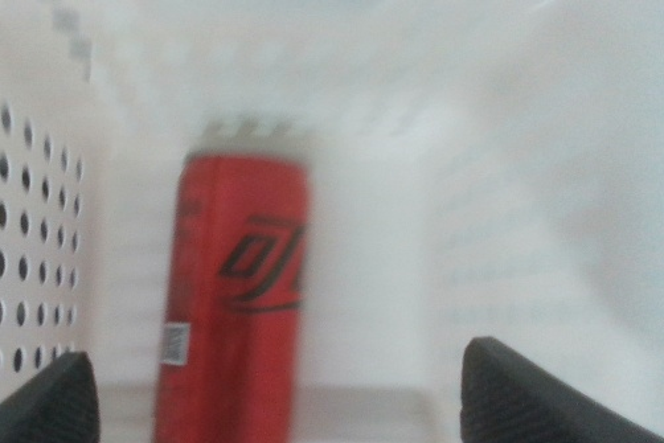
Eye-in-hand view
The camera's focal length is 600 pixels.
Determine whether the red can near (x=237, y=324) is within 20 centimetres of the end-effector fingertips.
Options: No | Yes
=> Yes
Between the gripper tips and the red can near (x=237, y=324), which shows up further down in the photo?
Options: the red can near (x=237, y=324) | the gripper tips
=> the gripper tips
